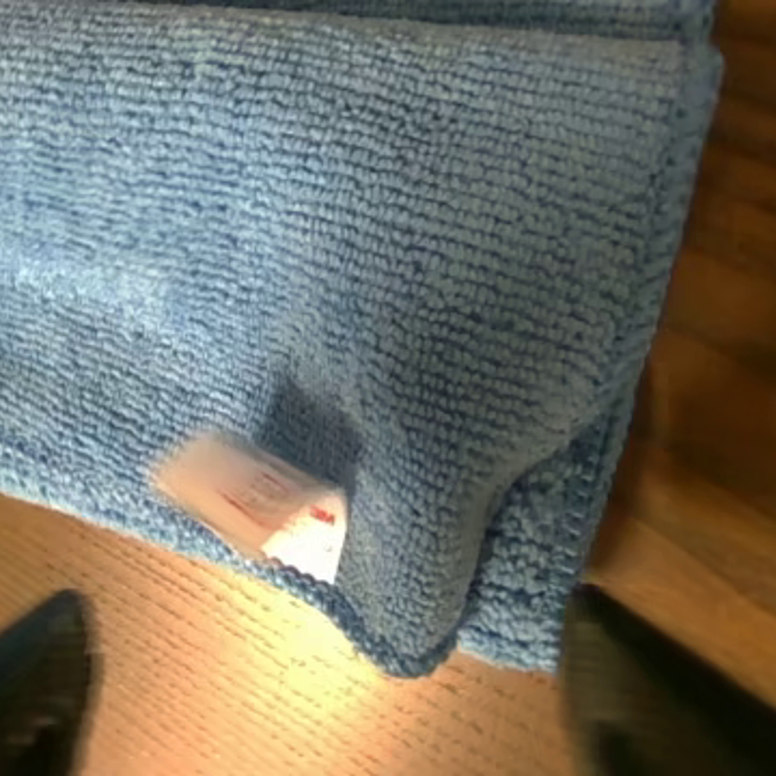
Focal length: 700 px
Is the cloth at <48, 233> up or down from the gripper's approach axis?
up
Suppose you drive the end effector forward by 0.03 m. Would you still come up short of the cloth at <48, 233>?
yes
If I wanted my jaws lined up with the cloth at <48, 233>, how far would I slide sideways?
left 0.050 m
